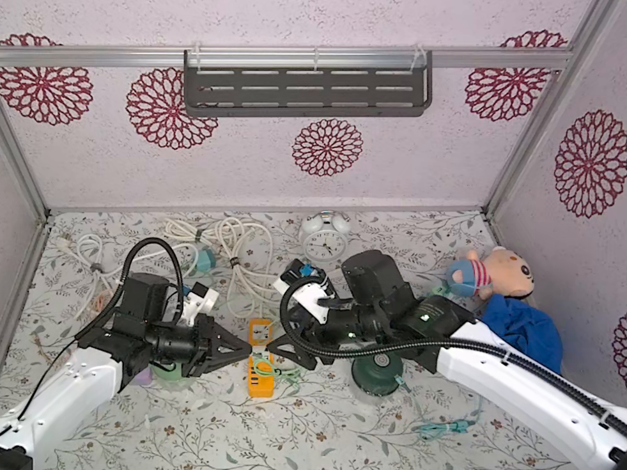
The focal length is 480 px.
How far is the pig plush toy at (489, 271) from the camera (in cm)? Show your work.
Edges: (446, 271), (532, 271)
True size ≈ 17.4 cm
Apparent size = 532 − 446 = 86 px
Distance = focal length × true size / apparent size = 480 × 17.4 / 86 = 97.1 cm
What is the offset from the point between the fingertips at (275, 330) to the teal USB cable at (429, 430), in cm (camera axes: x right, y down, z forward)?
28.9, 19.9, 11.5
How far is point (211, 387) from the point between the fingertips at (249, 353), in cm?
20.4
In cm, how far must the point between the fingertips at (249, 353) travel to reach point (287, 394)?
20.5
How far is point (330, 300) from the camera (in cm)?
65.9
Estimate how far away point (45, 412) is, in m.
0.494
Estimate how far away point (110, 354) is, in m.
0.602
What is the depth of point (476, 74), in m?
1.003
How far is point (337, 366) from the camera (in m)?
0.958
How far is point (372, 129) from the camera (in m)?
1.109
